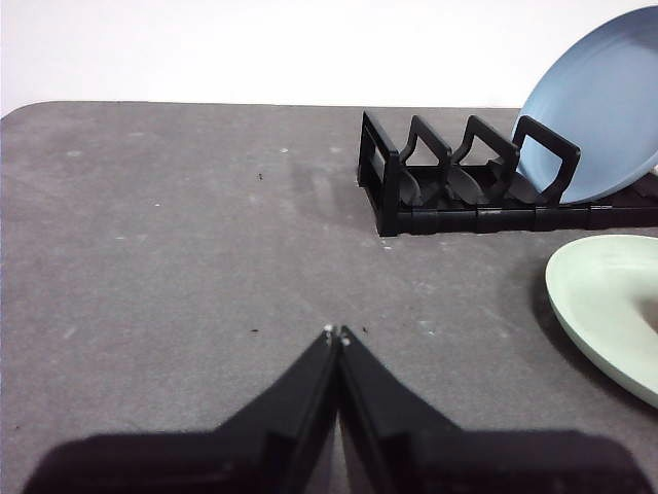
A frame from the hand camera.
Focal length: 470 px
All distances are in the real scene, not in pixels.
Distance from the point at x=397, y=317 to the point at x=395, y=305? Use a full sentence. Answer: The distance separating the point at x=395, y=305 and the point at x=397, y=317 is roughly 1.3 cm.
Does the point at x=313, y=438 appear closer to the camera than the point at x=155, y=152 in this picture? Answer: yes
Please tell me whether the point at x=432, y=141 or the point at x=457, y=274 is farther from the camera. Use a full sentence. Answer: When the point at x=432, y=141 and the point at x=457, y=274 are compared by camera distance, the farther is the point at x=432, y=141.
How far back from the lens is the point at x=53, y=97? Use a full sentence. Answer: The distance from the camera to the point at x=53, y=97 is 69.0 cm.
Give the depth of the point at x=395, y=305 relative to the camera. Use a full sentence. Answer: From the lens, the point at x=395, y=305 is about 33.2 cm away.
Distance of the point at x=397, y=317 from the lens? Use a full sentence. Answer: Relative to the camera, the point at x=397, y=317 sits at a depth of 32.1 cm.
